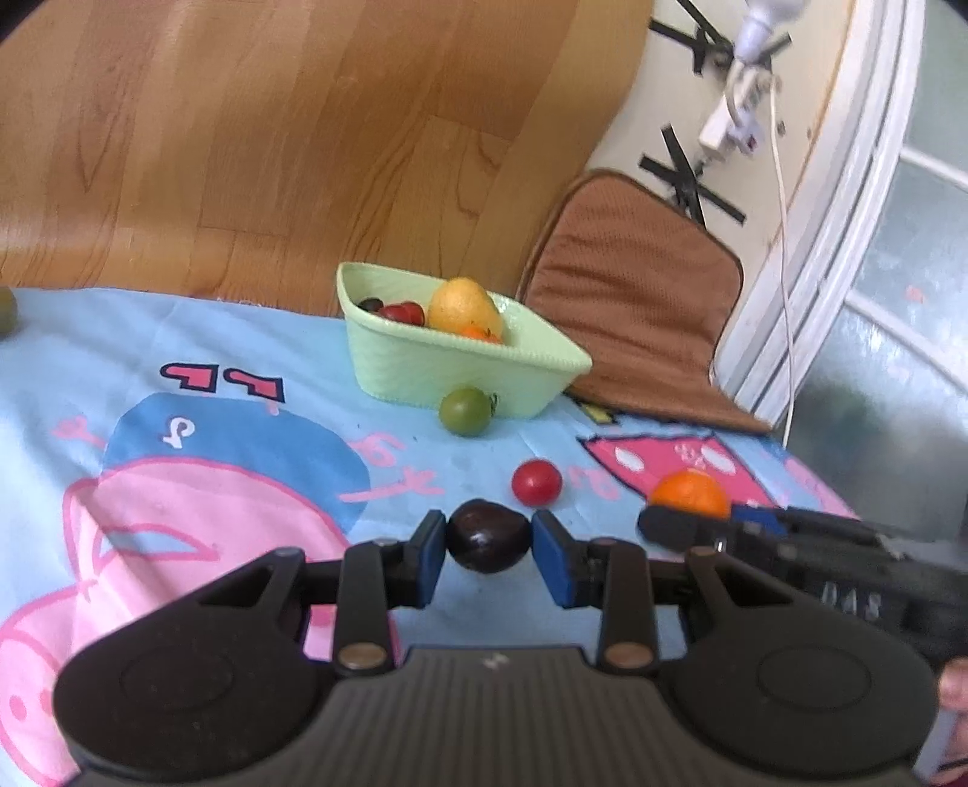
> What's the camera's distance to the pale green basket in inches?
9.9 in.
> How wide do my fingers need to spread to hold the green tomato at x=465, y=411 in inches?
1.2 in.
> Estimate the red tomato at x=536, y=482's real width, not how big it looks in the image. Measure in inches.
1.0 in.
